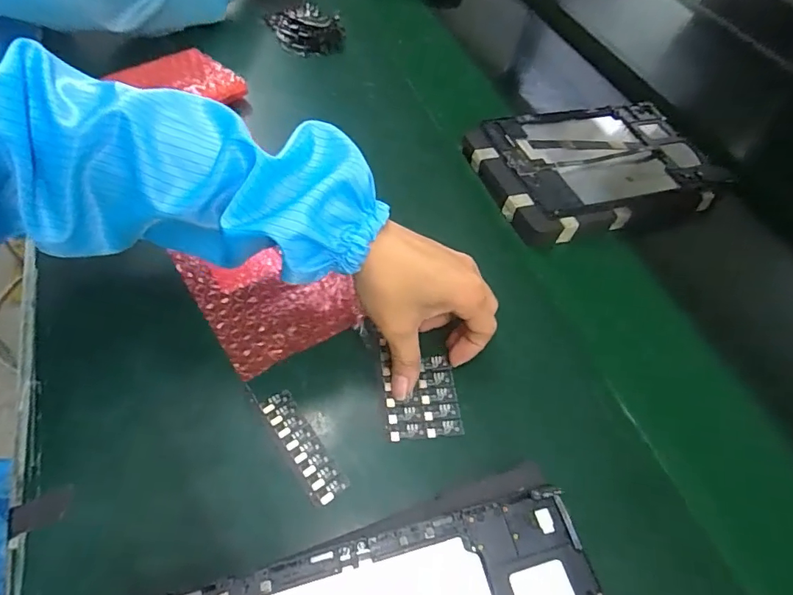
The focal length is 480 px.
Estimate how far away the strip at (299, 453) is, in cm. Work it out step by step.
Edge pixels: (268, 397), (335, 498)
True size ~ 7.8 cm
Size in pixels = sqrt((335 - 268)**2 + (498 - 397)**2) = 121 px
Distance from the camera = focal length * true size / size in pixels = 480 * 7.8 / 121 = 30.9 cm
